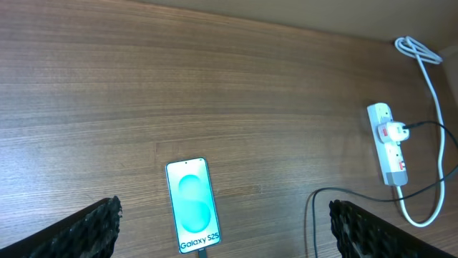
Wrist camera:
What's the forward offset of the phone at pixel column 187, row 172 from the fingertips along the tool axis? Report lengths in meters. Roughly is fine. 0.25 m from the fingertips.
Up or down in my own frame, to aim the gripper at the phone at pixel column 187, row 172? Shift down.
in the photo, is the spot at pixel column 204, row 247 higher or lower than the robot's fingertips In the photo, the spot at pixel column 204, row 247 appears lower than the robot's fingertips.
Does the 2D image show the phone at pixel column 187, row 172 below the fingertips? No.
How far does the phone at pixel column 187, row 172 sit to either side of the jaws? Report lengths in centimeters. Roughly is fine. Probably 7 cm to the left.
